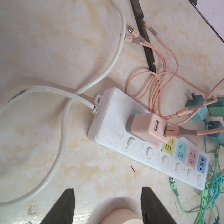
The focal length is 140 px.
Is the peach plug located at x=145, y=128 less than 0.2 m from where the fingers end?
yes

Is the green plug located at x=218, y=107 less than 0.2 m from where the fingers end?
no

